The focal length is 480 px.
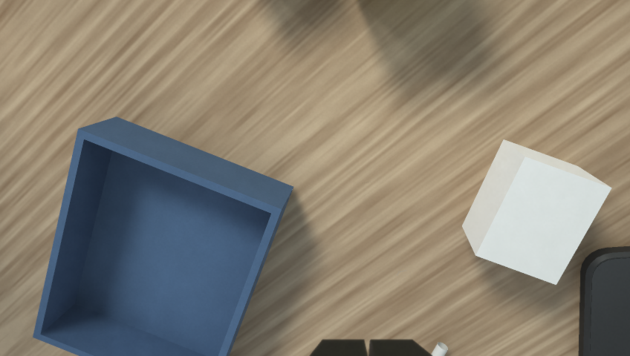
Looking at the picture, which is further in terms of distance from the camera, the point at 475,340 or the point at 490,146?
the point at 475,340

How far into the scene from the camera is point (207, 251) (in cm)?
22.0

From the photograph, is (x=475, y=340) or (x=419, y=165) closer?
(x=419, y=165)

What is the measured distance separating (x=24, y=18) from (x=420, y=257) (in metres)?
0.20

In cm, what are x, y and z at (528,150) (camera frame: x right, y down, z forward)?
(8.2, -1.0, 18.5)

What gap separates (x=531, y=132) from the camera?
192mm

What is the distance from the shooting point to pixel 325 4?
187 mm

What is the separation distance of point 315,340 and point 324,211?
0.216 ft

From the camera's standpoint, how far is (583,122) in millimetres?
188

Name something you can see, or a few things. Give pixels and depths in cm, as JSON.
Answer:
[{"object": "tray", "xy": [154, 246], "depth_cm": 22.3}, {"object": "block", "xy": [533, 211], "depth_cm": 17.1}]

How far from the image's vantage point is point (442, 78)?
0.19m

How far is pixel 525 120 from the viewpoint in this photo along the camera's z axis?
190 mm

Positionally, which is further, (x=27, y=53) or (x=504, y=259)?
(x=27, y=53)

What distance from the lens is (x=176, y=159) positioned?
19.0 centimetres

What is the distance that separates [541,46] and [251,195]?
12.4cm

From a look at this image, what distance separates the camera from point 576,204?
0.17m

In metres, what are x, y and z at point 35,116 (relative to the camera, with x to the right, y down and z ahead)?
(-0.125, -0.028, 0.215)

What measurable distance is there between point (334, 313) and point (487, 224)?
8.6 cm
